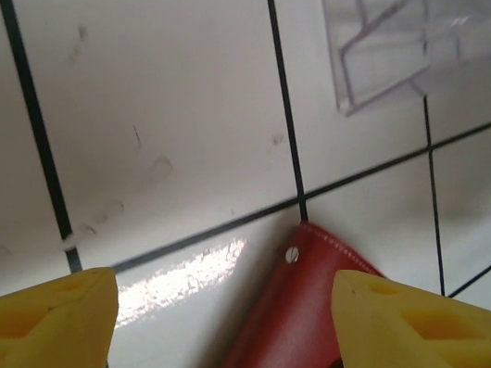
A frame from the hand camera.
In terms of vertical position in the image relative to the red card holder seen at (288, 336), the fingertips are further up.
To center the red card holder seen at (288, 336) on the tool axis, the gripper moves 2.5 centimetres to the right and 5.6 centimetres down.
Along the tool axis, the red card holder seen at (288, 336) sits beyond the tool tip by 2.8 centimetres.
